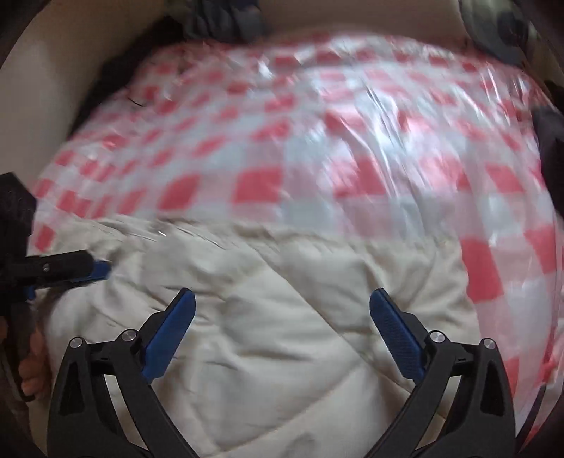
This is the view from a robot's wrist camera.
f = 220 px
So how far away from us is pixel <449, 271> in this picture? about 12.9 cm
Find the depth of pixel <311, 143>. about 24.0 cm
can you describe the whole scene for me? a puffy, shiny whitish fabric item lies in front of a table covered with a glossy red-and-white checked sheet. two black gripper fingers with blue pads reach in from the bottom, one on each side. part of another black device with a hand near it shows at the left edge.
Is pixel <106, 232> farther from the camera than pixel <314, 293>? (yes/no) yes
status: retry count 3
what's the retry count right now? 3 retries
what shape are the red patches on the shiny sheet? they're roughly square, like checks.
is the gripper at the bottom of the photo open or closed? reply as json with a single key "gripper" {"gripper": "open"}
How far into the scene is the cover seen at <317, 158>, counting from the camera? about 22.4 cm
